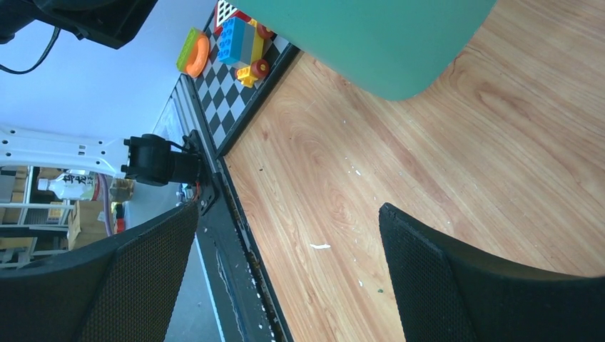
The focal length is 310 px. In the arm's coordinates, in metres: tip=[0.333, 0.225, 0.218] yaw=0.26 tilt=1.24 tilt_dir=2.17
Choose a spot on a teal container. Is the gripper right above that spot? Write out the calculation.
Teal container: at (389, 42)
Going straight down, the gripper lands at: (440, 227)
Gap right in the image ≈ 0.005 m (as if seen from straight overhead; perspective puts the point's pixel left of the landing spot)
Gap up in the image ≈ 0.152 m
Image right, in the arm's axes = (cos(yaw), sin(yaw)) = (cos(0.26), sin(0.26)) = (0.966, 0.257)
Image up, in the arm's axes = (-sin(yaw), cos(yaw)) = (-0.257, 0.966)
Move = gap right × image right + gap up × image up = 0.005 × (0.966, 0.257) + 0.152 × (-0.257, 0.966) = (-0.034, 0.148) m
Target = tip + move = (0.333, 0.225) + (-0.034, 0.148) = (0.299, 0.373) m
Length of the move = √((-0.034)² + 0.148²) = 0.152 m
Lined up (within 0.02 m)? 0.152 ≥ 0.02, so no
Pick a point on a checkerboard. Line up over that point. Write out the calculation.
Checkerboard: at (232, 101)
Going straight down, the gripper lands at: (440, 227)
Gap right in the image ≈ -0.337 m
Gap up in the image ≈ 0.235 m
Image right, in the arm's axes = (cos(yaw), sin(yaw)) = (cos(0.26), sin(0.26)) = (0.966, 0.257)
Image up, in the arm's axes = (-sin(yaw), cos(yaw)) = (-0.257, 0.966)
Move = gap right × image right + gap up × image up = -0.337 × (0.966, 0.257) + 0.235 × (-0.257, 0.966) = (-0.386, 0.140) m
Target = tip + move = (0.333, 0.225) + (-0.386, 0.140) = (-0.053, 0.365) m
Length of the move = √((-0.386)² + 0.140²) = 0.411 m
Already lined up (within 0.02 m)? 0.411 ≥ 0.02, so no
